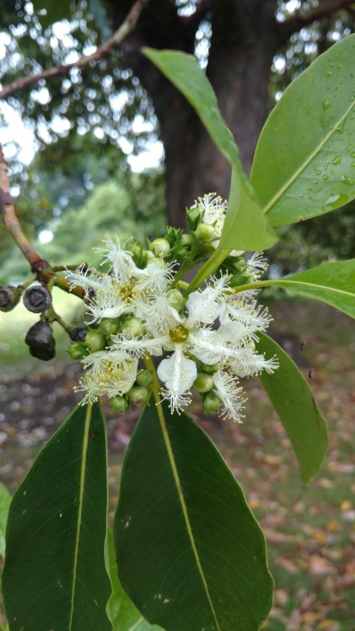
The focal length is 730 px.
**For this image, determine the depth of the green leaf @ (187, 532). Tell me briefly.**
230 mm from the camera.

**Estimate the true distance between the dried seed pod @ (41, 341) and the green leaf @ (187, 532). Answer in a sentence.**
I'd say 78 mm.

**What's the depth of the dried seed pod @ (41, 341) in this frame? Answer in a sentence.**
That's 207 mm.

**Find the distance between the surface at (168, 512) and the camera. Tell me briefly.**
Close to 233 mm.

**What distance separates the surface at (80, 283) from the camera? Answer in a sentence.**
I'd estimate 216 mm.

